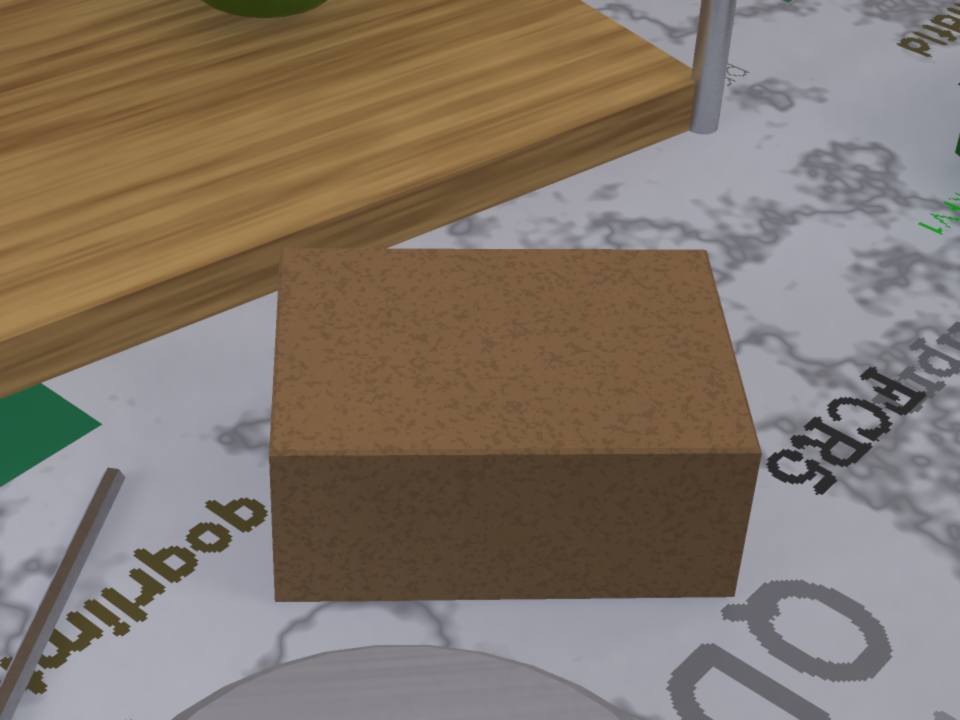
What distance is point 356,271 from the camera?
385 millimetres

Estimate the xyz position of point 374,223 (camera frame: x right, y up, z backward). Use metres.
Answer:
(-0.027, 0.035, -0.457)

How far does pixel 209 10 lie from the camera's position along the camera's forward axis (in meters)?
0.530

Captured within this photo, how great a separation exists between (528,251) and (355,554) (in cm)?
8.2

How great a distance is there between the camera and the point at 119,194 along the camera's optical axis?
451mm

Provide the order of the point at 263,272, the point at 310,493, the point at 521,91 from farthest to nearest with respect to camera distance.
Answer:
the point at 521,91 → the point at 263,272 → the point at 310,493

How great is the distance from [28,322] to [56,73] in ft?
0.378

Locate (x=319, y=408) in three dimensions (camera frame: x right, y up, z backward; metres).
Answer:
(-0.032, -0.010, -0.349)

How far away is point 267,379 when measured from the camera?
0.421 meters

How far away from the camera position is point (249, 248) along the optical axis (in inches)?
17.13

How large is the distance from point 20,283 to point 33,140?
0.064m

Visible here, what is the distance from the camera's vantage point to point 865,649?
36.2 cm

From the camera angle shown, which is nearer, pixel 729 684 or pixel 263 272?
pixel 729 684

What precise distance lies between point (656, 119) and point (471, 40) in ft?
0.200

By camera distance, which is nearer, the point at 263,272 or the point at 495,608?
the point at 495,608

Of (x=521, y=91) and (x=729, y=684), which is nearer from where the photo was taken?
(x=729, y=684)

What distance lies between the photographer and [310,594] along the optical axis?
36.3 centimetres

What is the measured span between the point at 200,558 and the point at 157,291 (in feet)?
0.259

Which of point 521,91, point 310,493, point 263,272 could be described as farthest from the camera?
point 521,91

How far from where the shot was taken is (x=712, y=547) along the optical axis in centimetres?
36.1

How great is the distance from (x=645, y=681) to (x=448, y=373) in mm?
73

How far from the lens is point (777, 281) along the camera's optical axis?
1.513 ft

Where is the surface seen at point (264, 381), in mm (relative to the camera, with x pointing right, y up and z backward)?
(-51, -5, -420)
